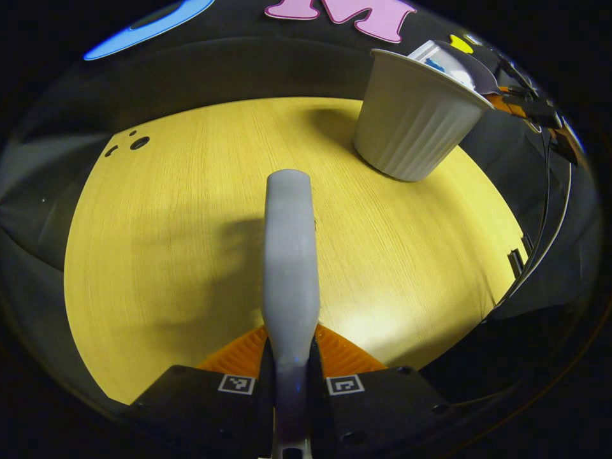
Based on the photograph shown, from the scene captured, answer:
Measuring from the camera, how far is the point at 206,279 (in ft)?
0.683

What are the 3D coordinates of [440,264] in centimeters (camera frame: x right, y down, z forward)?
(21.4, 6.1, 26.7)

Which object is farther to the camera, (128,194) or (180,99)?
(180,99)

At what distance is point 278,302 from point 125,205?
32.3cm

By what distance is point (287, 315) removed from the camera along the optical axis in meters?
0.099

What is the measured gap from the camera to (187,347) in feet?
0.531

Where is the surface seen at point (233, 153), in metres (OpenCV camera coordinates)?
(-0.124, -0.150, 0.316)

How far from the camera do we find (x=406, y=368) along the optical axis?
0.217 feet

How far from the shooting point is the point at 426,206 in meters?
0.321

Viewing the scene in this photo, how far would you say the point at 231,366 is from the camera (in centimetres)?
7.7

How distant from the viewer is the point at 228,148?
322mm

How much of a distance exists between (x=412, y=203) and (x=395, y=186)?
0.045 metres

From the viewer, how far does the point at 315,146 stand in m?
0.355

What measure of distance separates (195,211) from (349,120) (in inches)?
16.74

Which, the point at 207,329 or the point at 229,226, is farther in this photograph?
the point at 229,226

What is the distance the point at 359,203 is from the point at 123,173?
1.457 feet

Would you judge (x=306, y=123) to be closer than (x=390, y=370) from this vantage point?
No

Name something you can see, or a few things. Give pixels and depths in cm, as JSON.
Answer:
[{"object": "broom", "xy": [289, 255], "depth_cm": 11.4}]
